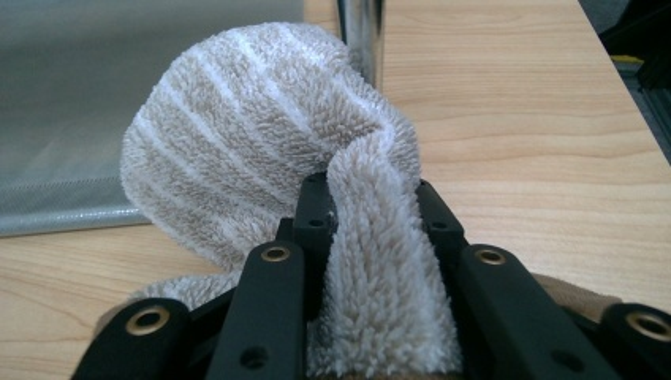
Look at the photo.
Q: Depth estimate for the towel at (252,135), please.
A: 0.095 m
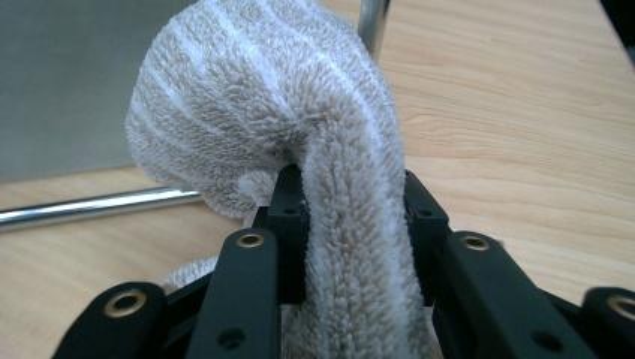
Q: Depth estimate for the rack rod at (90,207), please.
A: 0.160 m
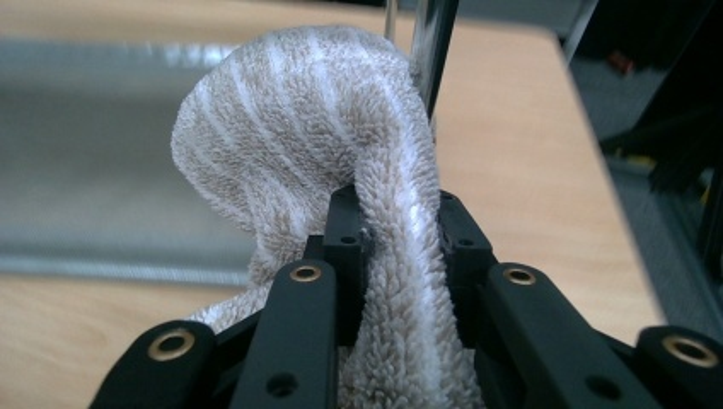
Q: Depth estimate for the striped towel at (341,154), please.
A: 0.117 m
